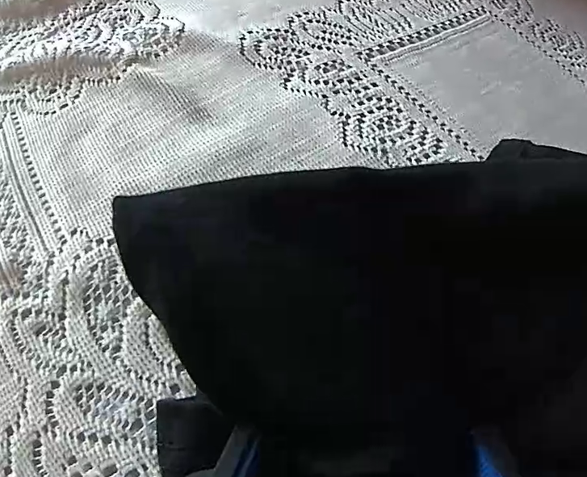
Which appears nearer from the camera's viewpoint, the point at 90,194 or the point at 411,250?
the point at 411,250

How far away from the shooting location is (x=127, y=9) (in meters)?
0.217

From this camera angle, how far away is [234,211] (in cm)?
10.9

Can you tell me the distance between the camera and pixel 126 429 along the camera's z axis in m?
0.122

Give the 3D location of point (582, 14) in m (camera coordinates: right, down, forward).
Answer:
(0.162, -0.140, 0.240)

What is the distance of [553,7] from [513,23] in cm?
4.4

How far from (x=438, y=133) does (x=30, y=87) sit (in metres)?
0.170

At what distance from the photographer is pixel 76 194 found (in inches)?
6.34

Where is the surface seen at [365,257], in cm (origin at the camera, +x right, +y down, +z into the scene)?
(1.6, 0.4, 11.3)

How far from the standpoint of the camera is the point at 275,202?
0.359 ft

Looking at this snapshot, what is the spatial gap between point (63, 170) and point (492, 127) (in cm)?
16.0

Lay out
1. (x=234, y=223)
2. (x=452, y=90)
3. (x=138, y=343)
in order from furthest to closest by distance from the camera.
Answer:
(x=452, y=90) > (x=138, y=343) > (x=234, y=223)

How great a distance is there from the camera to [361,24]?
212mm

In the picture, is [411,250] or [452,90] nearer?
[411,250]

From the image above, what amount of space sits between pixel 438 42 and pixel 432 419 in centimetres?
16.8

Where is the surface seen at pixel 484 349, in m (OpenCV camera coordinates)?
(0.048, 0.027, 0.118)

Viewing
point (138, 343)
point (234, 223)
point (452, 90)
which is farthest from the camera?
point (452, 90)

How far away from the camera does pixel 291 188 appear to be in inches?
4.34

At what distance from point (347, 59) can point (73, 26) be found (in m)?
0.132

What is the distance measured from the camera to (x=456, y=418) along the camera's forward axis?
11.2 centimetres

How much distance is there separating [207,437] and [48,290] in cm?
7.1

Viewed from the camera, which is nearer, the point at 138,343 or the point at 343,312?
the point at 343,312

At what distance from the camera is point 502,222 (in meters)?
0.121
